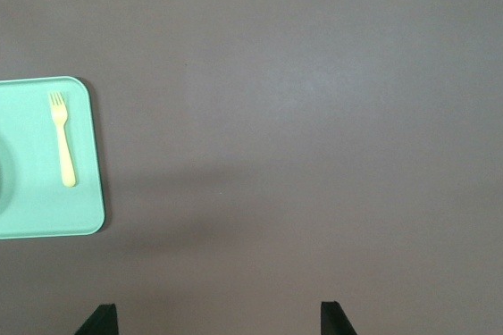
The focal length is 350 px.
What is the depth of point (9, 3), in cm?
54.5
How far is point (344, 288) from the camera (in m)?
0.606
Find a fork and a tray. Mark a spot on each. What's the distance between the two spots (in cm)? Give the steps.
Fork: pixel (58, 108), depth ≈ 56.4 cm
Tray: pixel (6, 113), depth ≈ 57.0 cm
Gap in the image plane ≈ 9.1 cm
Depth gap = 57.0 - 56.4 = 0.6 cm
Total distance = √(gap in the image plane² + depth gap²) = √(9.1² + 0.6²) = 9.1 cm
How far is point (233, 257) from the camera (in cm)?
60.4
